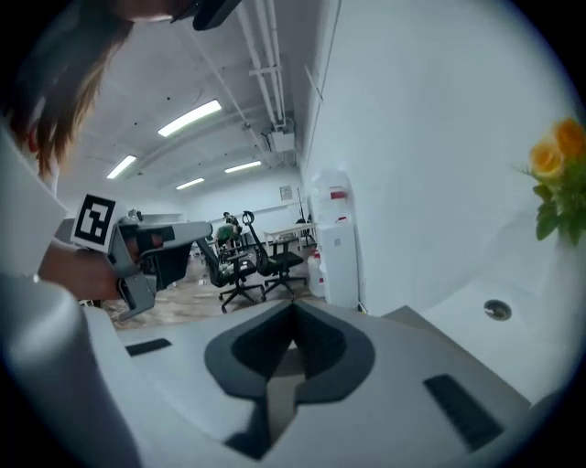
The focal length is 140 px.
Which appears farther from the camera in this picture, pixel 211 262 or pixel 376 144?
pixel 211 262

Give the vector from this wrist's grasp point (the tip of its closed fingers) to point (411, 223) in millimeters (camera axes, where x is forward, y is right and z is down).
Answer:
(315, 447, -86)

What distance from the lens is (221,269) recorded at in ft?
5.57

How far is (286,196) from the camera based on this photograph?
4.57 metres

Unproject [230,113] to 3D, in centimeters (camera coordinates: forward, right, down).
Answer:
(202.9, -121.5, -228.6)

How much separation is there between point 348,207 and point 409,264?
0.68 metres

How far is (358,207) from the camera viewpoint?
34.27 inches

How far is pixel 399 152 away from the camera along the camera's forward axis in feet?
1.29

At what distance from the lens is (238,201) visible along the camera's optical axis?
450.7 centimetres

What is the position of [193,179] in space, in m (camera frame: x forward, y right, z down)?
(3.963, -3.423, -1.812)

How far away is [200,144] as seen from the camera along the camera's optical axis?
2.74 meters

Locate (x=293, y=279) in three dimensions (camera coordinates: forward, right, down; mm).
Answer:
(1901, 0, 670)

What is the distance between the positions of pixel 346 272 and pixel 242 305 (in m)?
1.49

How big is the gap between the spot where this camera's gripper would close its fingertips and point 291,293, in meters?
1.80

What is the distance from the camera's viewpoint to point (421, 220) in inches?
14.51

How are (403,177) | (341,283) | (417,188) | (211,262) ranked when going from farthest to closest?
1. (211,262)
2. (341,283)
3. (403,177)
4. (417,188)

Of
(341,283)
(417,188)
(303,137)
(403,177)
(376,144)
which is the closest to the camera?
(417,188)

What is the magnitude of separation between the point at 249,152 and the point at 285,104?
75.71 inches

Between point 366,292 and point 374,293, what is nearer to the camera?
point 374,293

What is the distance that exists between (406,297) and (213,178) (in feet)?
18.20

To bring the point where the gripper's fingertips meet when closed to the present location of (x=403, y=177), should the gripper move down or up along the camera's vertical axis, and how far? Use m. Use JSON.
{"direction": "up", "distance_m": 0.258}

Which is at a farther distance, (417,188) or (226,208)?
(226,208)

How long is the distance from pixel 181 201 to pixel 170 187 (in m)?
0.73

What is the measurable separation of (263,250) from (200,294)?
1.68 metres

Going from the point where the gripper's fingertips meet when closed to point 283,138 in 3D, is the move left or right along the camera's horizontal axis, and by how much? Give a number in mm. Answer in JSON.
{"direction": "left", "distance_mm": 213}

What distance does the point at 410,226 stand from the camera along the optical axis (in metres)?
0.43

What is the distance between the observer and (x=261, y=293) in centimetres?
188.4
